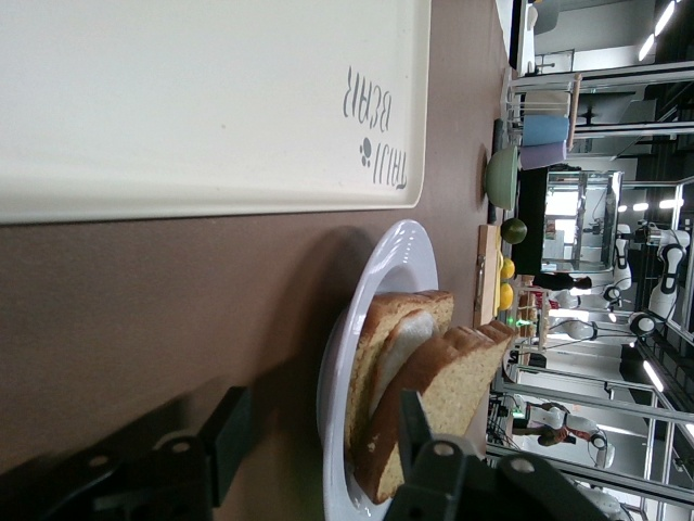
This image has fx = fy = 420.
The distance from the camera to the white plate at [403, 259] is 28.6 cm.
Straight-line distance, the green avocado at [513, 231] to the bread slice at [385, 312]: 89.0 cm.
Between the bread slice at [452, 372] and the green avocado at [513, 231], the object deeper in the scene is the green avocado.
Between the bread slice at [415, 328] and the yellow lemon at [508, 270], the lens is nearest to the bread slice.
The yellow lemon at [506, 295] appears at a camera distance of 115.7 cm.
